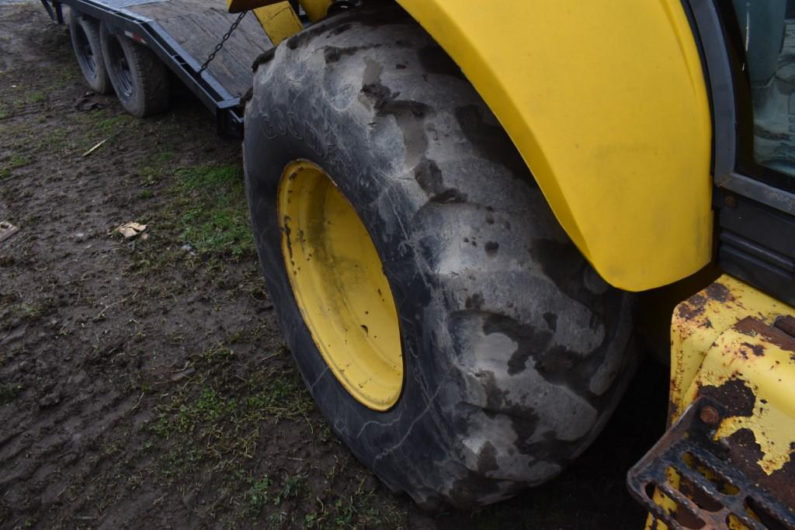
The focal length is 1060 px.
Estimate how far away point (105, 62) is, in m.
6.031
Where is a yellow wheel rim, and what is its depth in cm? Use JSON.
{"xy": [340, 287], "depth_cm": 330.9}
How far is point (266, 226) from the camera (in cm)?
326.2
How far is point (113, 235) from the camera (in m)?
4.563
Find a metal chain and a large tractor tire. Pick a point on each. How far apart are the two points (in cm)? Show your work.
Metal chain: at (222, 42), depth: about 482.0 cm
Large tractor tire: at (423, 269), depth: about 246.5 cm
Gap in the image plane: about 133.5 cm
Depth gap = 482.0 - 246.5 = 235.5 cm
Total distance = sqrt(gap in the image plane^2 + depth gap^2) = sqrt(133.5^2 + 235.5^2) = 270.7 cm
